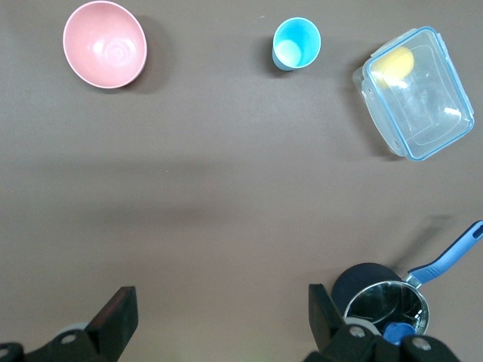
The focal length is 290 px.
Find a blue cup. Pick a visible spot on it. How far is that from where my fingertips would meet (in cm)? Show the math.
Where the fingertips would meet: at (223, 288), depth ~ 16.4 cm
Blue cup: at (297, 41), depth ~ 52.7 cm
Ahead = object depth - fingertip depth = 52.7 - 16.4 = 36.3 cm
Right of the fingertips ~ 11.0 cm
Down from the fingertips ~ -31.5 cm
Straight-line distance = sqrt(ahead**2 + right**2 + down**2) = sqrt(36.3**2 + 11.0**2 + (-31.5)**2) = 49.3 cm
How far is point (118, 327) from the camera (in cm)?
12.6
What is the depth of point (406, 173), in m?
0.595
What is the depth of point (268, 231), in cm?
60.6
